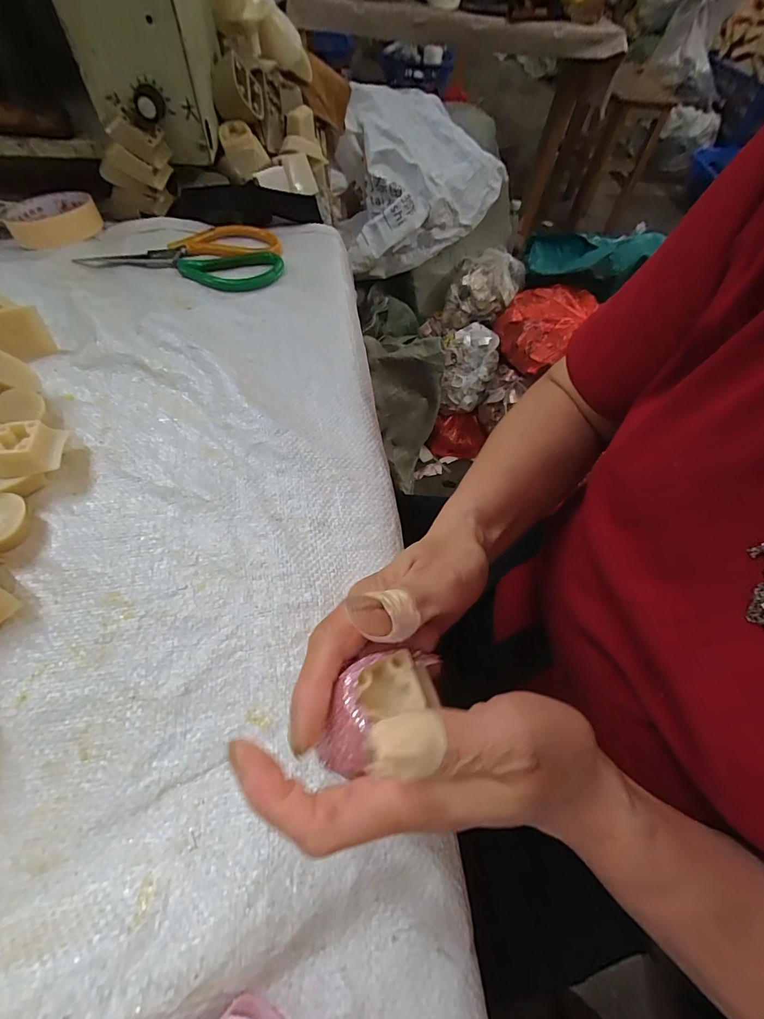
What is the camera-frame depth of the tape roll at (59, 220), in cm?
43.2
